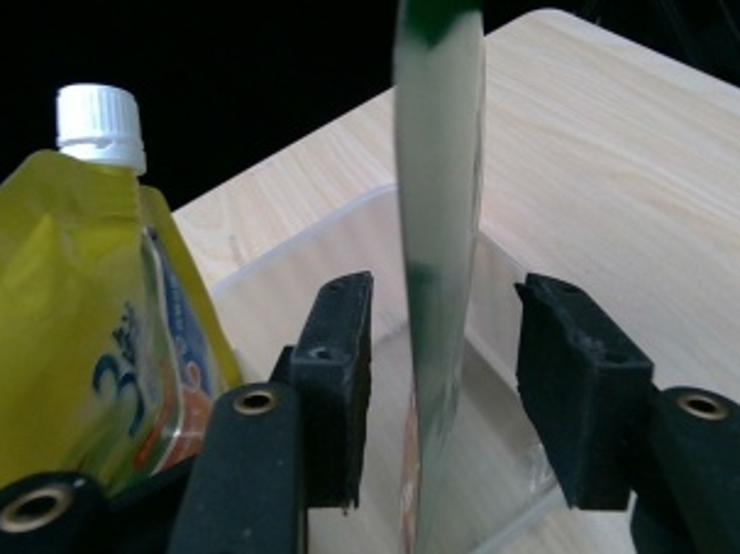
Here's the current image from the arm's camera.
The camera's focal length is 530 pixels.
How far into the scene is point (8, 206), counting from the camera? Round it. 4 inches
How far into the scene is point (467, 399), counting from the camera? Round it. 11 inches
How far into the scene is the white cap near (98, 115), counting from the camera? Round it. 6 inches
How far into the scene is point (169, 172), counting from the camera? Round it. 33 inches
How far into the scene is point (42, 464), counting from the camera? Round it. 4 inches
How far into the scene is point (619, 47), counting from the camera? Round it. 16 inches
What's farther from the viewpoint: point (113, 218) or point (570, 250)? Point (570, 250)
